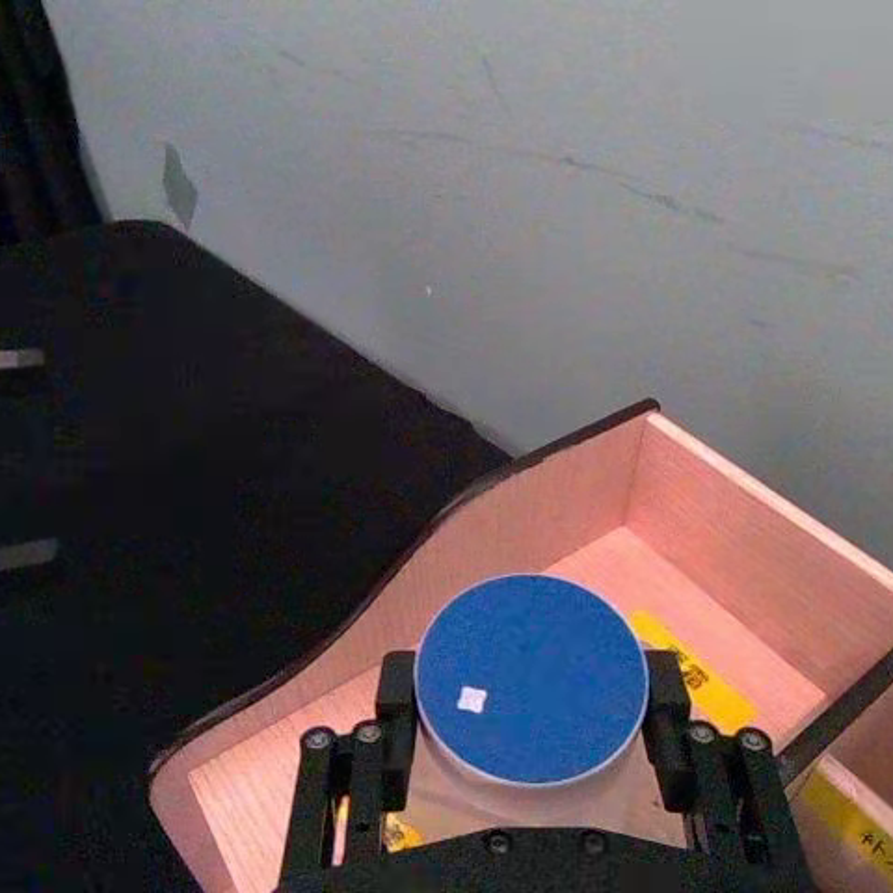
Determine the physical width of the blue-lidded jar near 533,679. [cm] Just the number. 5
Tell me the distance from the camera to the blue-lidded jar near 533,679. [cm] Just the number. 14
